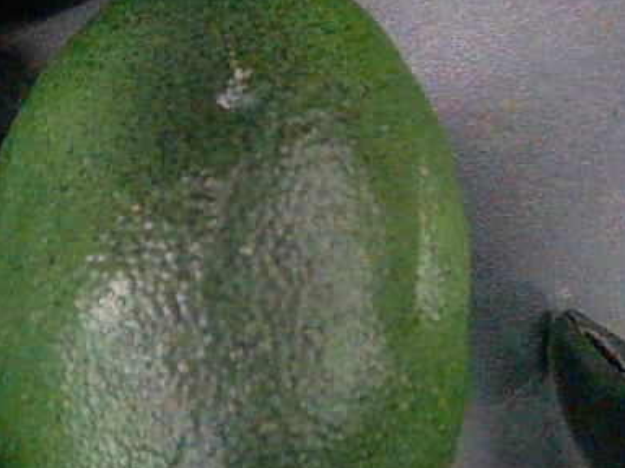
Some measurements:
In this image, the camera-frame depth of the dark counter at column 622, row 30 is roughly 10.1 cm.
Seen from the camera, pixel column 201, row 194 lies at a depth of 5.9 cm.
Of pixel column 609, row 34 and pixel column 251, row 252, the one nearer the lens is pixel column 251, row 252.
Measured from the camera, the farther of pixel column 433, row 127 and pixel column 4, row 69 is pixel column 4, row 69.
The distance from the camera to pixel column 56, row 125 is 6.3 cm.
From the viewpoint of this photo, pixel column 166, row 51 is 6.2 cm away.
